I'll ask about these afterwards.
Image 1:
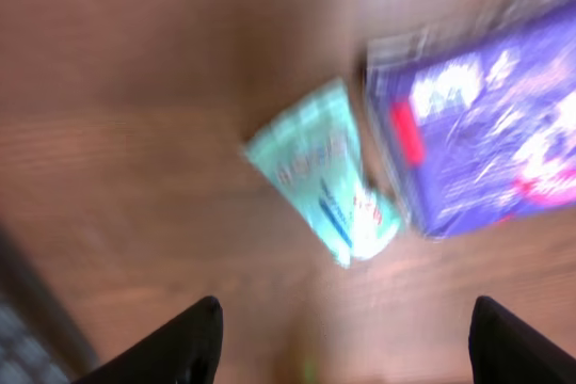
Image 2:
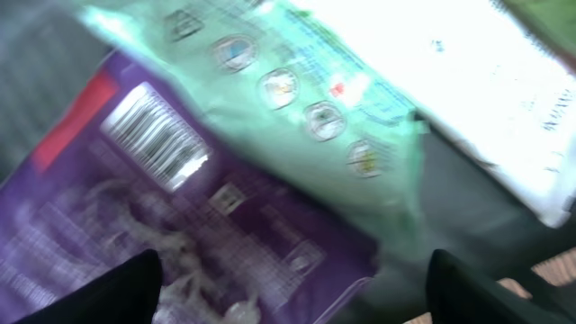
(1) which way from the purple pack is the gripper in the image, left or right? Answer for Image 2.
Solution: right
